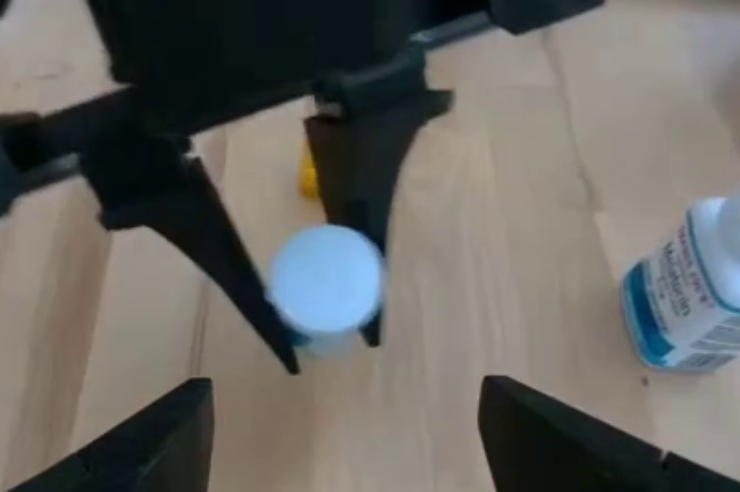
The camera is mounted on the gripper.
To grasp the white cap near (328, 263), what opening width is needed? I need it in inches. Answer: Side to side, the width of the white cap near (328, 263) is about 1.0 inches.
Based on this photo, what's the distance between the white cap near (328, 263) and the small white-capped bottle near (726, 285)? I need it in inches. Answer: The Euclidean distance from the white cap near (328, 263) to the small white-capped bottle near (726, 285) measures 6.5 inches.
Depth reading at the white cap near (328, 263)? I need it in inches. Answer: The camera sees the white cap near (328, 263) at a depth of 5.5 inches.
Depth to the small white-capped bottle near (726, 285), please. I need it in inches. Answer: Looking through the camera, the small white-capped bottle near (726, 285) is about 8.4 inches away.
